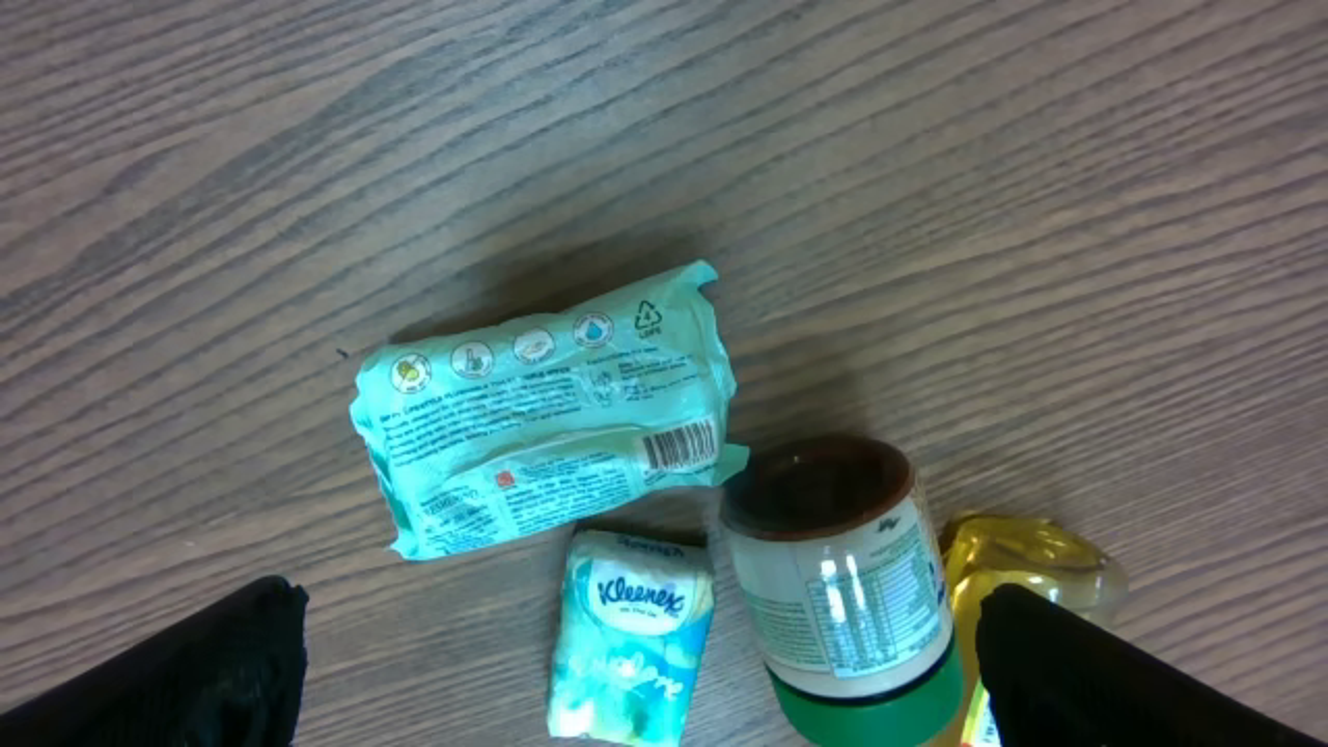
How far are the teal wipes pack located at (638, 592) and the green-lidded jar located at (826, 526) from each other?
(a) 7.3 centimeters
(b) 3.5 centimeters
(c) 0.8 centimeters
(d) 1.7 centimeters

(a)

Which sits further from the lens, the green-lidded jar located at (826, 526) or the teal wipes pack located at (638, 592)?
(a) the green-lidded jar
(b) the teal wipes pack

(b)

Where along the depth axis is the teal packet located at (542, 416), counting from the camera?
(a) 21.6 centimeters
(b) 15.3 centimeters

(a)

